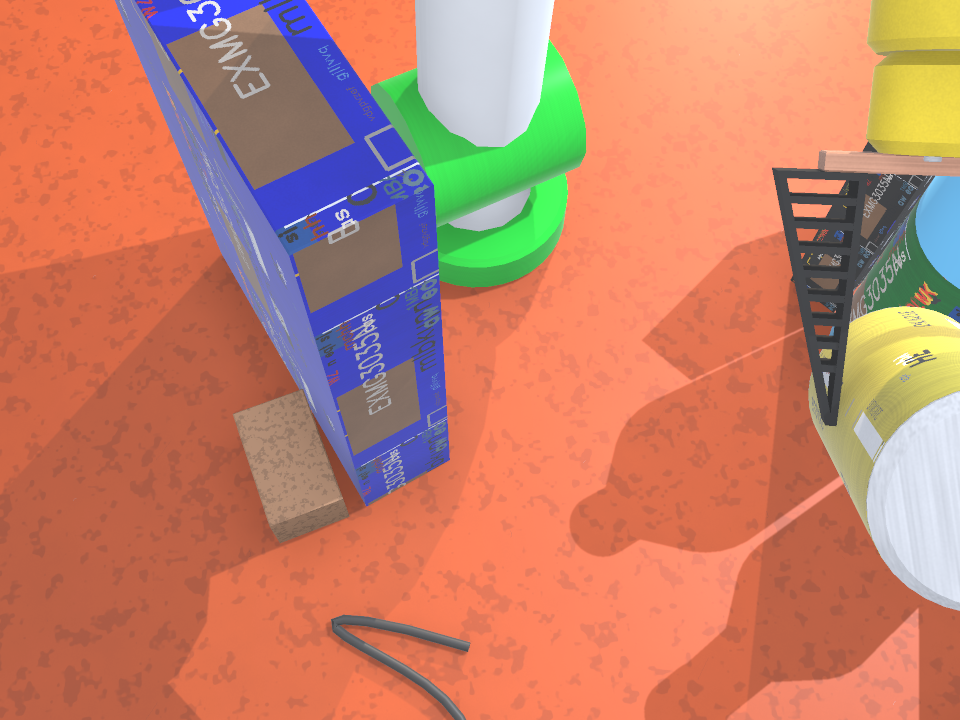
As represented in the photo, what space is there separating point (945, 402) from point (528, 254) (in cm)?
44.2

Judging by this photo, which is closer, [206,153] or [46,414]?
[206,153]

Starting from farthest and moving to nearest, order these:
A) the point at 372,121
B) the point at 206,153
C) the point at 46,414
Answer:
the point at 46,414 → the point at 206,153 → the point at 372,121

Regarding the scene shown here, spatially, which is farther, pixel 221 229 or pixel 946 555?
pixel 221 229

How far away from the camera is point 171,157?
2.529 ft

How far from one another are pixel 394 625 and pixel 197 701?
0.399 ft

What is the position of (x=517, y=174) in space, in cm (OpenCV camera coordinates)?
(2.3, -11.4, 64.0)

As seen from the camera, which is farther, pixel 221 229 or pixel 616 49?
pixel 616 49

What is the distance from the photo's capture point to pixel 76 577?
638mm

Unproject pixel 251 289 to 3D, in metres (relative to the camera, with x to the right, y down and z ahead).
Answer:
(-0.140, -0.043, 0.639)

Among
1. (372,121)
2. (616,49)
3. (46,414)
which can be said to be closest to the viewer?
(372,121)

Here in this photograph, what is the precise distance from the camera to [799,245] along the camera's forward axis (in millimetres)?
324

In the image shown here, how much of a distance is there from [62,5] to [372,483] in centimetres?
49.3

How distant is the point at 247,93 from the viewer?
40.9cm

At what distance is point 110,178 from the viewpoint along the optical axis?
76.3cm

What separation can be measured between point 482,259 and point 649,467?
0.17 m

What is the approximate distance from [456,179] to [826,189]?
304mm

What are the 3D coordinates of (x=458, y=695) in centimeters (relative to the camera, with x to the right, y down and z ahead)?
(-1.3, 19.7, 61.0)

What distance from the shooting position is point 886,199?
23.88 inches

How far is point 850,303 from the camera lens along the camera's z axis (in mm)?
326

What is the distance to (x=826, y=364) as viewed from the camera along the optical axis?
333mm

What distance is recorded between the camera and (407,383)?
1.748ft

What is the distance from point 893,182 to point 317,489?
1.243ft
